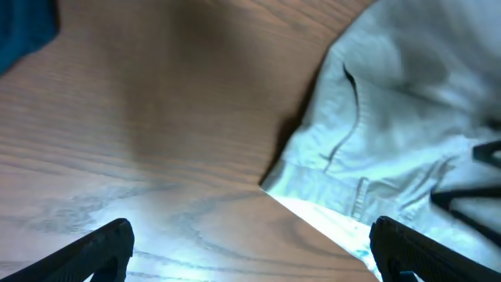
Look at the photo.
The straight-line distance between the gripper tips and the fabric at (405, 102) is 319 mm.
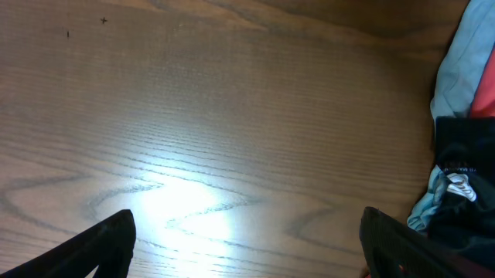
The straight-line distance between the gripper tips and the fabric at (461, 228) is 287 mm.
